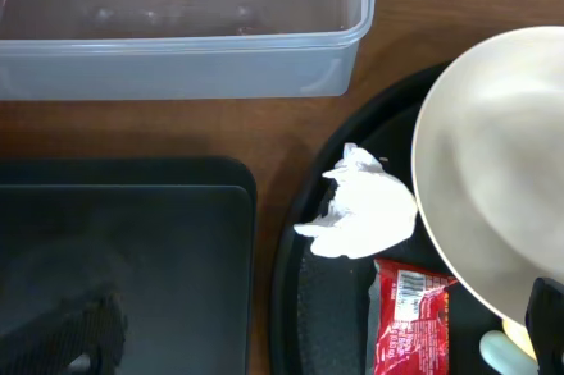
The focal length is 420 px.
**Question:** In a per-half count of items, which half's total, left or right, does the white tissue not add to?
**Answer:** left

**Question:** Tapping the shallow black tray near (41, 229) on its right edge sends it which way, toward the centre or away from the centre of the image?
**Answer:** away from the centre

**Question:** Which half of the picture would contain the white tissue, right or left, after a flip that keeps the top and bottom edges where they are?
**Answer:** left

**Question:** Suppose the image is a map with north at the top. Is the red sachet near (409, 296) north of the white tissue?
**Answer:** no

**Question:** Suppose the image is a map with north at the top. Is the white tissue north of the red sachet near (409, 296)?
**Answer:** yes

